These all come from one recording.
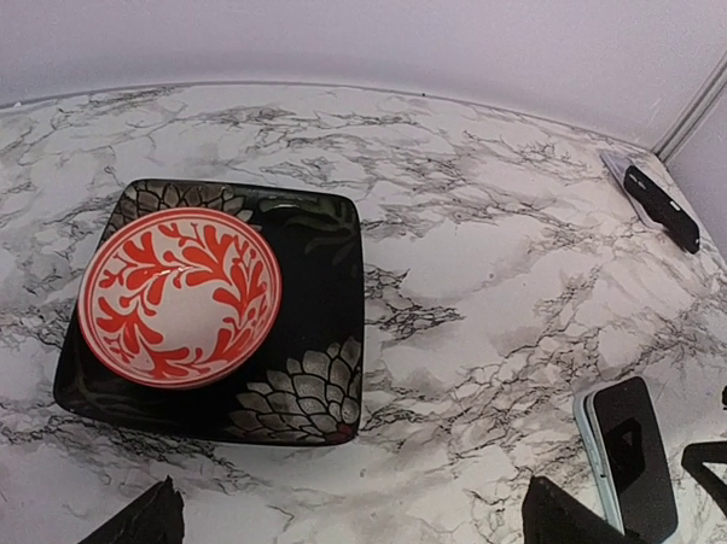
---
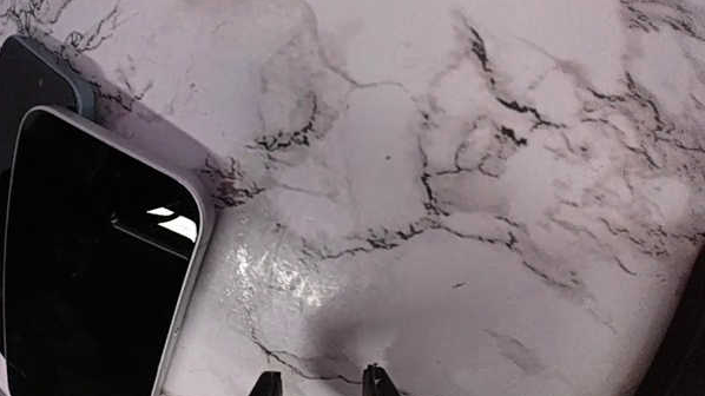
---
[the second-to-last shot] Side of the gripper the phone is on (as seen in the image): right
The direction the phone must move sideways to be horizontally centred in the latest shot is right.
